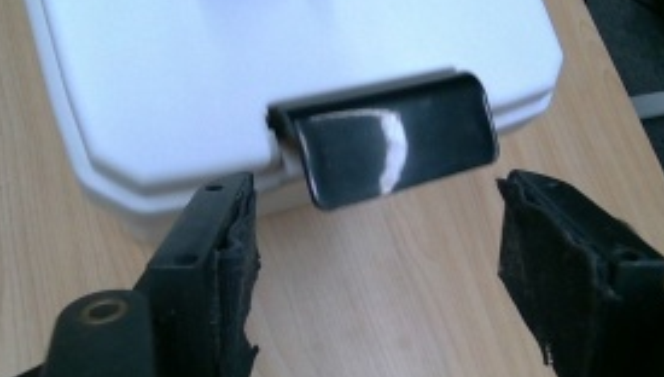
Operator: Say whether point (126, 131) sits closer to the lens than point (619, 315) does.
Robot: no
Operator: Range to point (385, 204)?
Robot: 330 millimeters
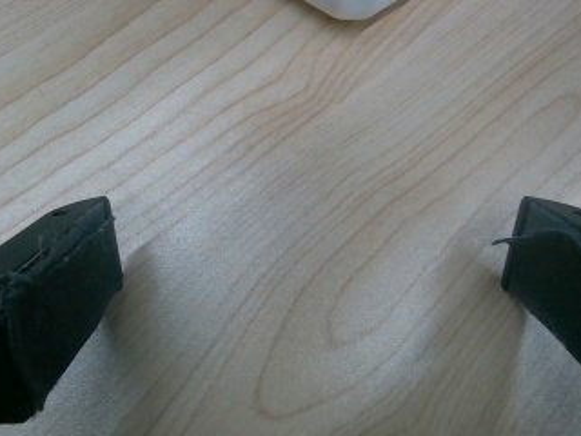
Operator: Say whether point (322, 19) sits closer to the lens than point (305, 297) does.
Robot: no
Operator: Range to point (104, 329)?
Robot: 96 millimeters
